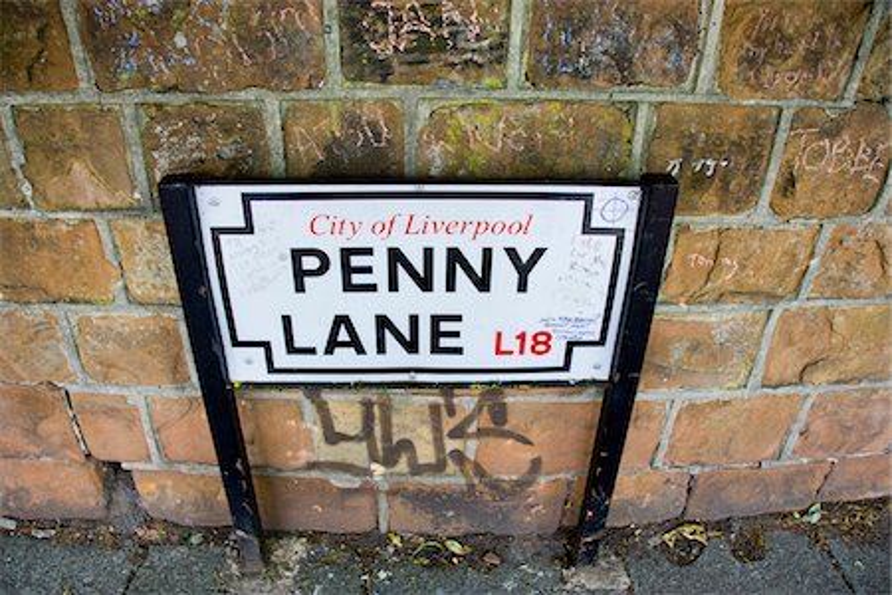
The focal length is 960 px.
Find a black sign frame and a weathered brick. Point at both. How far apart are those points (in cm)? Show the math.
Black sign frame: pixel (226, 393), depth ≈ 193.2 cm
Weathered brick: pixel (526, 141), depth ≈ 180.8 cm
Gap across the image ≈ 76.6 cm
Depth gap = 193.2 - 180.8 = 12.4 cm
Distance = sqrt(gap across the image^2 + depth gap^2) = sqrt(76.6^2 + 12.4^2) = 77.6 cm
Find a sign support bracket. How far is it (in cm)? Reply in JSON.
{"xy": [211, 369], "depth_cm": 189.4}
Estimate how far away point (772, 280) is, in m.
1.996
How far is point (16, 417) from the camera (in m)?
2.146
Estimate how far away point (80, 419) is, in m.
2.141
